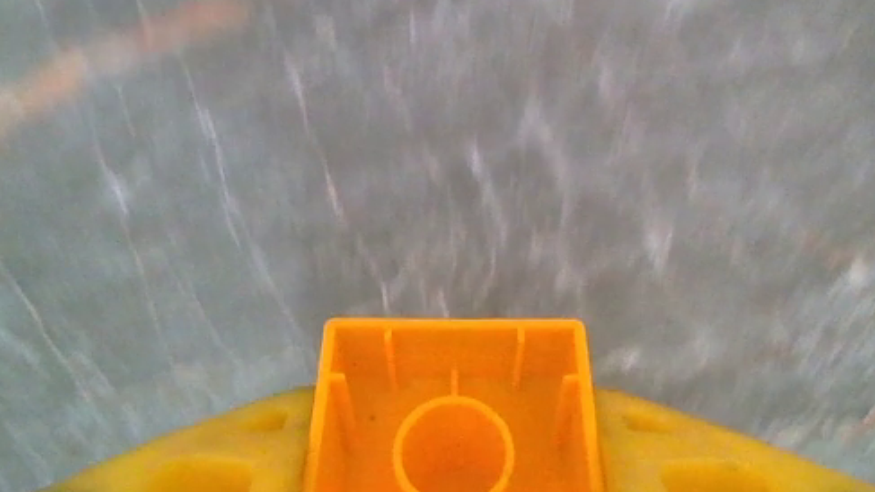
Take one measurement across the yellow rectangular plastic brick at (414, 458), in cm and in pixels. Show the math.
Actual span ≈ 3.2 cm
Edges: (308, 458), (599, 458)
Apparent span = 599 − 308 = 291 px
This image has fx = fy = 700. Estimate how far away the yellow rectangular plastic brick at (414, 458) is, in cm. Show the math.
Distance from the camera = focal length × actual span ÷ apparent span = 700 × 3.2 ÷ 291 = 7.7 cm
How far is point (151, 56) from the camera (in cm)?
13.3
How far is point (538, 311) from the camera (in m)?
0.13
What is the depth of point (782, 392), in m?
0.12
